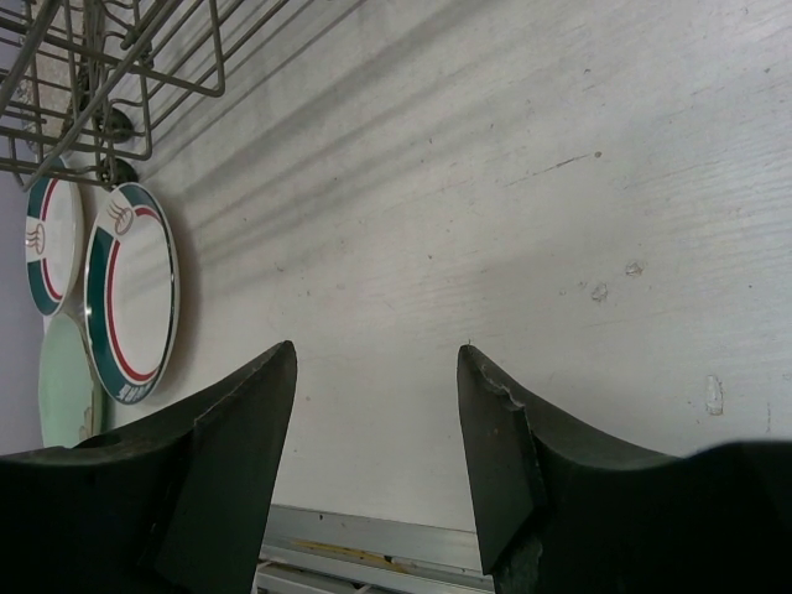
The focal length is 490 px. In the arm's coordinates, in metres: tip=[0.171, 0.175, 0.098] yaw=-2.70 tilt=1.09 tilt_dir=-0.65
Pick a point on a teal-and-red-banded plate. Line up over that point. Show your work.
Teal-and-red-banded plate: pixel (130, 265)
Spot straight below the gripper: (513, 345)
Gap right in the picture: about -0.402 m
Gap up in the picture: about 0.060 m
Picture right, in the arm's axes = (cos(yaw), sin(yaw)) = (cos(-2.70), sin(-2.70)) = (-0.904, -0.427)
Picture up, in the arm's axes = (-sin(yaw), cos(yaw)) = (0.427, -0.904)
Move = gap right * picture right + gap up * picture up = -0.402 * (-0.904, -0.427) + 0.060 * (0.427, -0.904) = (0.389, 0.117) m
Goal = tip + move = (0.171, 0.175) + (0.389, 0.117) = (0.560, 0.292) m
Length of the move = sqrt(0.389^2 + 0.117^2) = 0.406 m
Lined up before the move (within 0.02 m)? 0.406 >= 0.02, so no
